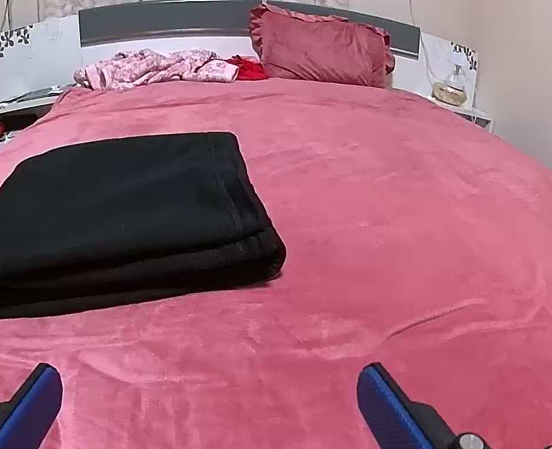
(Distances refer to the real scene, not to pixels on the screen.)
line length pixel <340, 56> to pixel <323, 31> ... 14 cm
distance from pixel <366, 64> to pixel <112, 389> ... 177 cm
pixel <366, 64> distance to camera ... 161 cm
